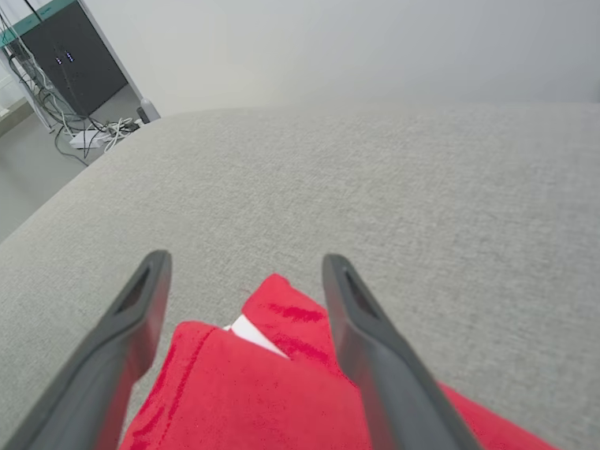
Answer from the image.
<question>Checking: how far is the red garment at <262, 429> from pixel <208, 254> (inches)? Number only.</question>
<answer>5.6</answer>
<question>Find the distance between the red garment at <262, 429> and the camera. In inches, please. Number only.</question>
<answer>5.6</answer>
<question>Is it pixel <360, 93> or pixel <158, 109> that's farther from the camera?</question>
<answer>pixel <158, 109></answer>
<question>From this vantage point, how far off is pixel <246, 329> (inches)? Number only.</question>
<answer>6.8</answer>
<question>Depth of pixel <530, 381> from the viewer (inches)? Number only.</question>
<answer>5.9</answer>
